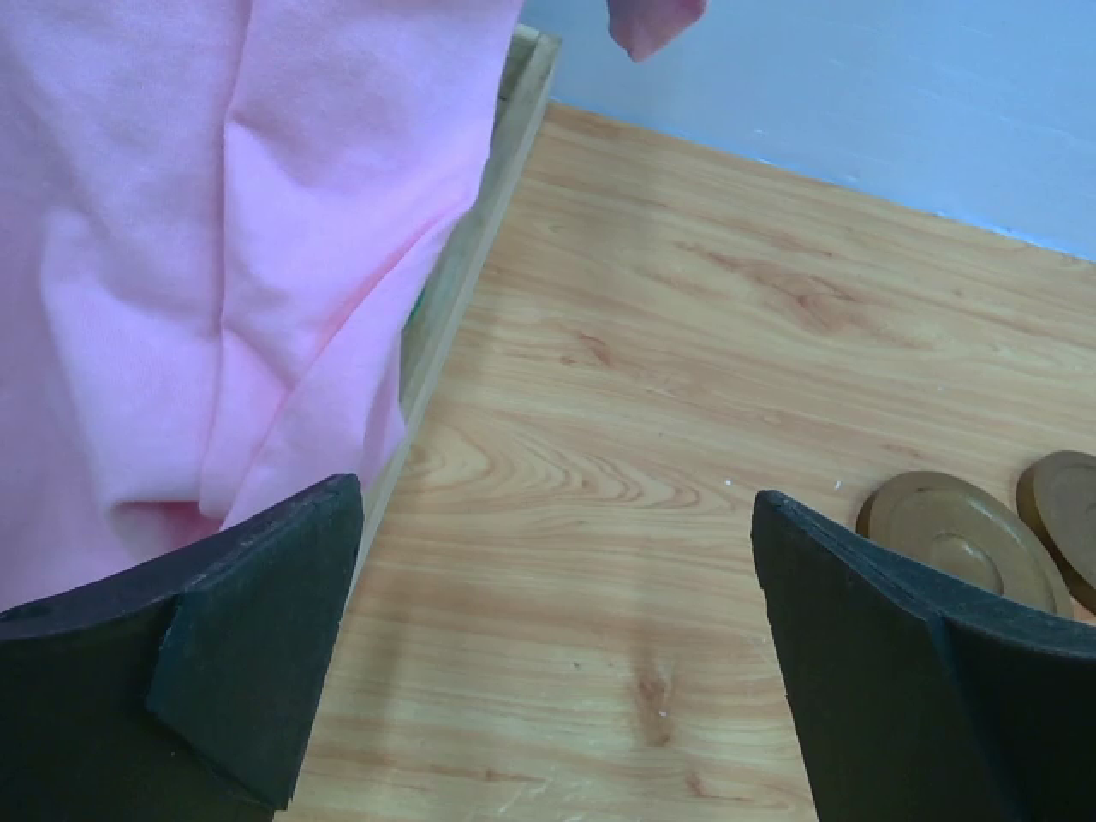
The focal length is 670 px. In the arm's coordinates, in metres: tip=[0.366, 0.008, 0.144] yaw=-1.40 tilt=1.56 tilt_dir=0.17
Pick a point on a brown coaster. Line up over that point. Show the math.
Brown coaster: at (937, 521)
Going straight down, the gripper lands at: (475, 684)
Offset right in the image ≈ 0.227 m
Offset up in the image ≈ 0.098 m
Image right, in the arm's axes = (cos(yaw), sin(yaw)) = (cos(-1.40), sin(-1.40)) = (0.170, -0.985)
Image up, in the arm's axes = (-sin(yaw), cos(yaw)) = (0.985, 0.170)
Move = offset right × image right + offset up × image up = 0.227 × (0.170, -0.985) + 0.098 × (0.985, 0.170) = (0.135, -0.207) m
New position = tip + move = (0.366, 0.008) + (0.135, -0.207) = (0.501, -0.199) m
Length of the move = √(0.135² + (-0.207)²) = 0.247 m
Lined up already (within 0.02 m)? 0.247 ≥ 0.02, so no
